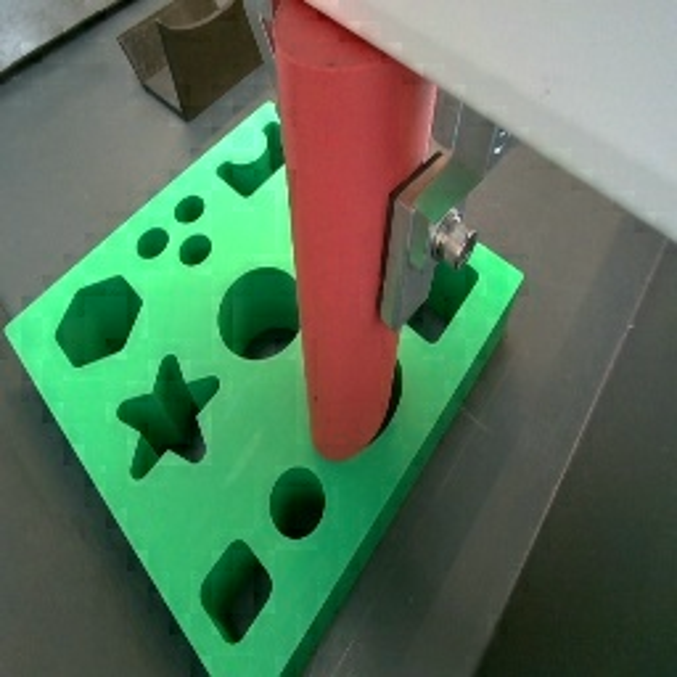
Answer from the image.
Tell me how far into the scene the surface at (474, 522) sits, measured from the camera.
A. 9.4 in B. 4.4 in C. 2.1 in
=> A. 9.4 in
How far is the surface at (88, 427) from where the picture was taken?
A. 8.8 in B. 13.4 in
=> A. 8.8 in
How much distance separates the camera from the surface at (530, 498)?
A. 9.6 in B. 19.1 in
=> A. 9.6 in
